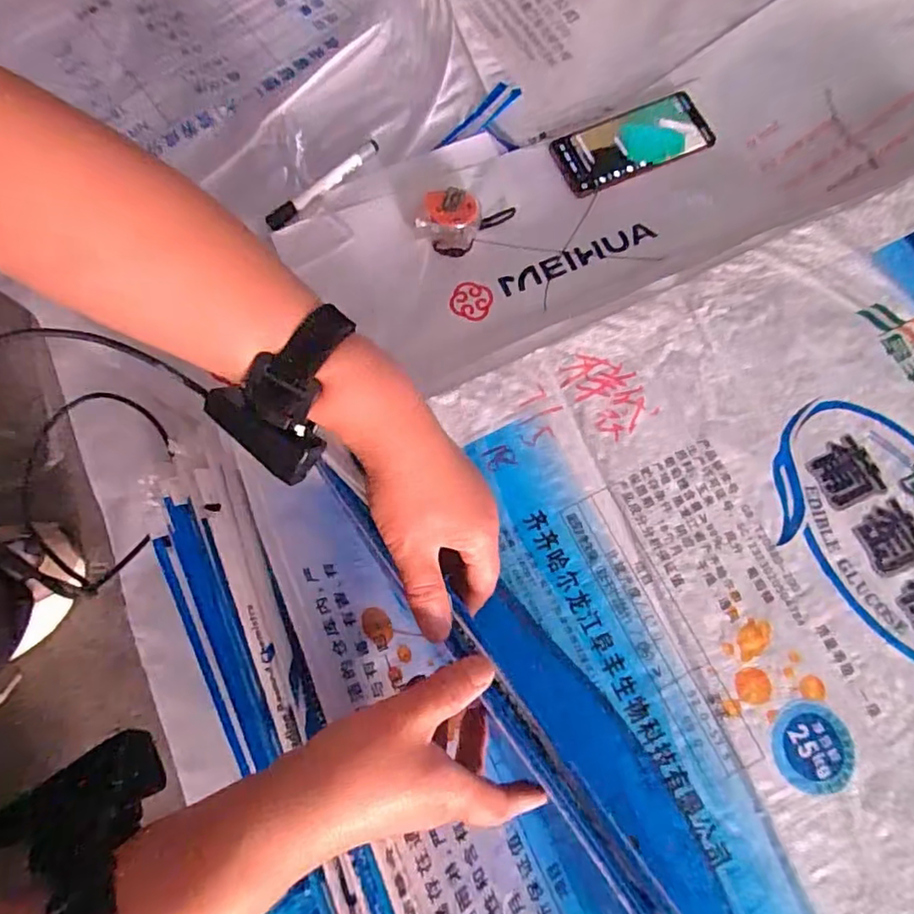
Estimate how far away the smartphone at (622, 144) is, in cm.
63.3
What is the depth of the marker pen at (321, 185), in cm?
61.3
